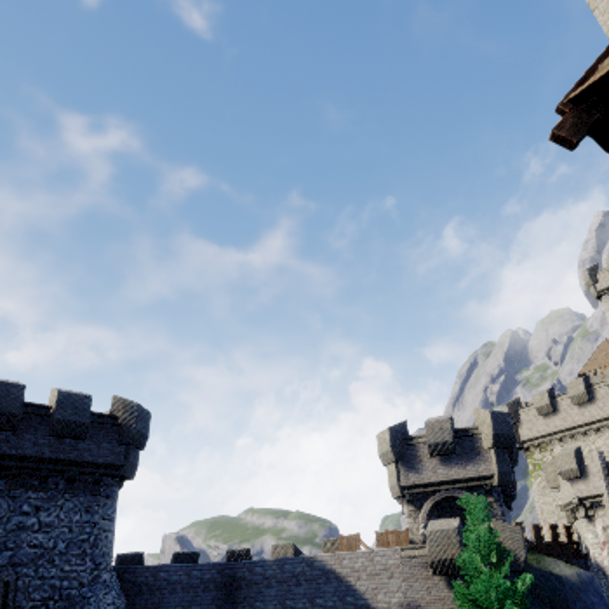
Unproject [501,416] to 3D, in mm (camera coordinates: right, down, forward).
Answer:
(9980, 5820, 27012)

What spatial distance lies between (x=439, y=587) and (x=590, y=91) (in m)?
20.6

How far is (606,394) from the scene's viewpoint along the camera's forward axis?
131 ft

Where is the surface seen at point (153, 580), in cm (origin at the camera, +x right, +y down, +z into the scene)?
(-668, 1242, 2358)

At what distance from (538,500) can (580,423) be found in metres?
7.00

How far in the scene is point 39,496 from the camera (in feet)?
69.6

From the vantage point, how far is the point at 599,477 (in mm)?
34385

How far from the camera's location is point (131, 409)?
24.1 m

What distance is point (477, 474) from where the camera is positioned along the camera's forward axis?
1037 inches

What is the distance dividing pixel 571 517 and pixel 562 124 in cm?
3919

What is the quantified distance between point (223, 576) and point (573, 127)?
24555 millimetres

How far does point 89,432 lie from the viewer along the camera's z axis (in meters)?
23.0

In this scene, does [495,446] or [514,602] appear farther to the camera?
[495,446]

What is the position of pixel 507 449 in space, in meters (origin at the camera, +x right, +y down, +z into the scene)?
(10.21, 7.45, 26.69)

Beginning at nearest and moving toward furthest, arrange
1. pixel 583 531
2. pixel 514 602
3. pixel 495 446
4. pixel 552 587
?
pixel 514 602 < pixel 552 587 < pixel 495 446 < pixel 583 531

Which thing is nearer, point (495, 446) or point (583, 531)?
point (495, 446)

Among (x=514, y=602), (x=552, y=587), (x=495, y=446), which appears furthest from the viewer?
(x=495, y=446)

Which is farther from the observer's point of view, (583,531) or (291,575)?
(583,531)

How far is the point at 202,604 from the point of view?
2373 cm

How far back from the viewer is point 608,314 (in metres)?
54.4

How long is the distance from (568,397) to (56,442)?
3657 cm

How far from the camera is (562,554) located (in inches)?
1076

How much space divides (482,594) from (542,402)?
30.4 metres
